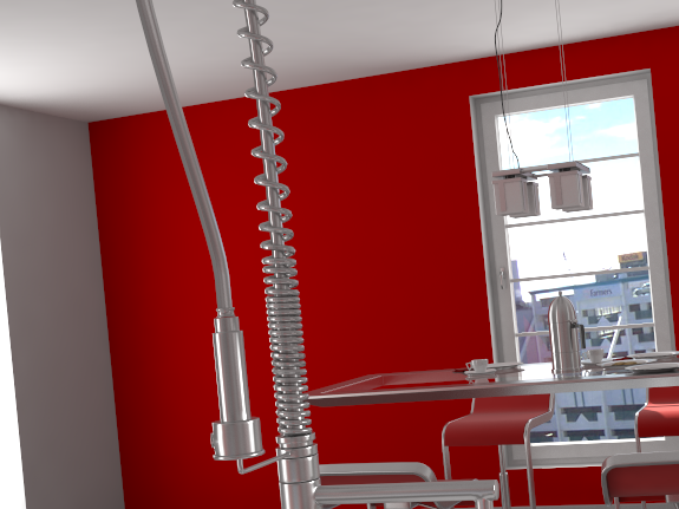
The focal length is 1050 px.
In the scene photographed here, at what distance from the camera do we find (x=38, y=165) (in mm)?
6344

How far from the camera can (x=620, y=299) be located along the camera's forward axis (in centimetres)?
564

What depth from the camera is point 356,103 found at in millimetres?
6125

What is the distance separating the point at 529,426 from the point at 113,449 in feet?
10.6

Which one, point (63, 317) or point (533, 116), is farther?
point (63, 317)

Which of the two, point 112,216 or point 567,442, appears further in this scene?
point 112,216

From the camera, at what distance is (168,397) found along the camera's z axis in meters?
6.61

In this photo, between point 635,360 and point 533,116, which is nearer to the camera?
point 635,360

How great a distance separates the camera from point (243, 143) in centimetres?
641

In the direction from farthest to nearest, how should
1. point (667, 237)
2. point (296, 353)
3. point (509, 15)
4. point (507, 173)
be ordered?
1. point (667, 237)
2. point (509, 15)
3. point (507, 173)
4. point (296, 353)

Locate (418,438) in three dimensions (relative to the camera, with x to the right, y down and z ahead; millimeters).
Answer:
(454, 1059, 5964)

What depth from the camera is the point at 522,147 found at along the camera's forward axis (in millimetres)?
5867

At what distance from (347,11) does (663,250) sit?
218 centimetres

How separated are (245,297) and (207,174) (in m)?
0.79

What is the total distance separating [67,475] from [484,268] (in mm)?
2733

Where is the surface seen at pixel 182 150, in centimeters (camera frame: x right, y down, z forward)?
(-13, -9, 91)

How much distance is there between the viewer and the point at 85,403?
6.49 meters

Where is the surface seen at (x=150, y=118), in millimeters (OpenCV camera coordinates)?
(-1162, -837, 6660)

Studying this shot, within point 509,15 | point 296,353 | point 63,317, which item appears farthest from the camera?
point 63,317

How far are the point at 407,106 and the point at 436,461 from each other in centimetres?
203

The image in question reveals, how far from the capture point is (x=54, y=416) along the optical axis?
622cm

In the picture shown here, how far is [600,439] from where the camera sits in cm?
568

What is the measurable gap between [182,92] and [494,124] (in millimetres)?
1797
